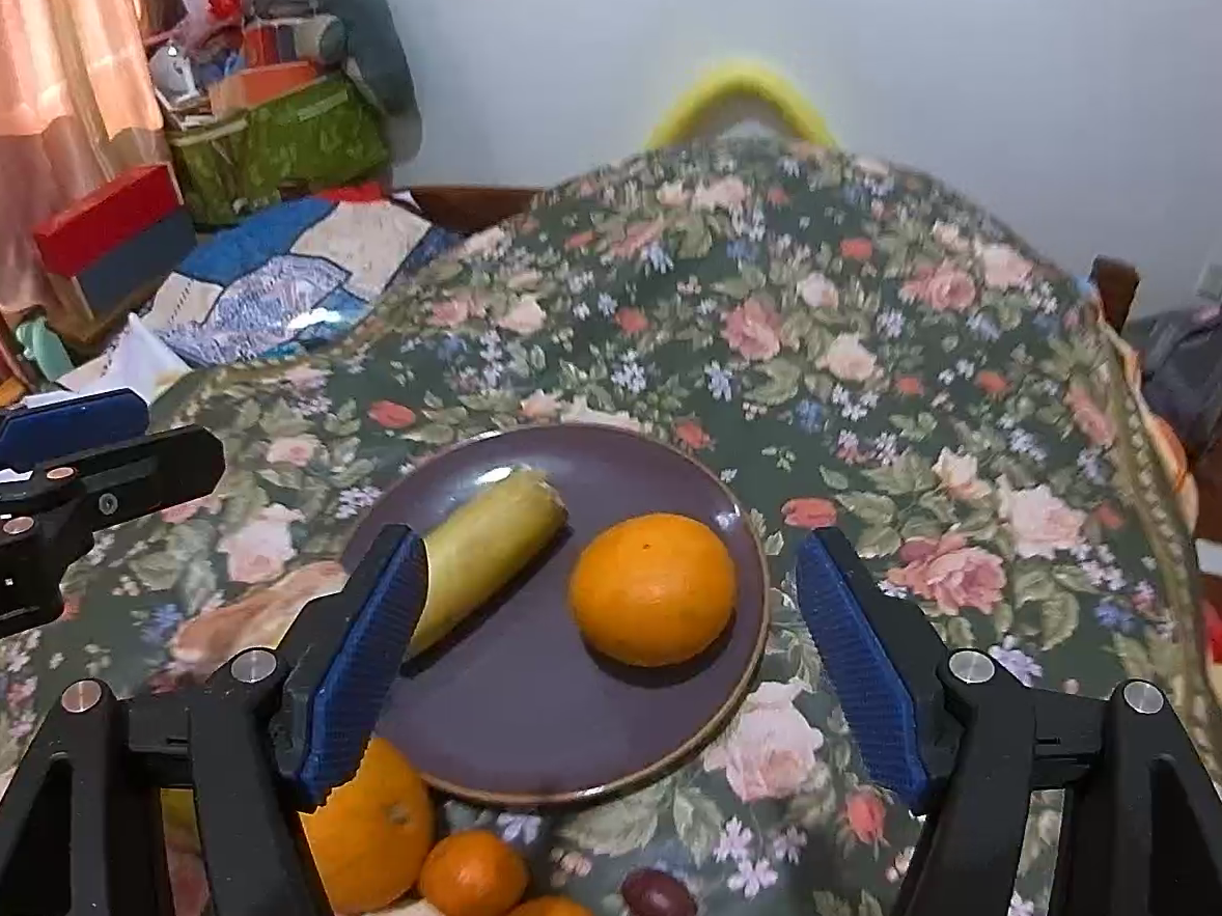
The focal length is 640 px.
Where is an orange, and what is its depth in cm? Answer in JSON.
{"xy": [653, 588], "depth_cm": 22.1}
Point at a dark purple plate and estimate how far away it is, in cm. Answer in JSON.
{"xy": [508, 715], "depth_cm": 22.7}
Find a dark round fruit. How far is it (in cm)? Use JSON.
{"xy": [658, 897], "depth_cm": 15.5}
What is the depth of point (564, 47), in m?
1.363
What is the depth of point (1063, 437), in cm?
34.2
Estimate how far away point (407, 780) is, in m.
0.174
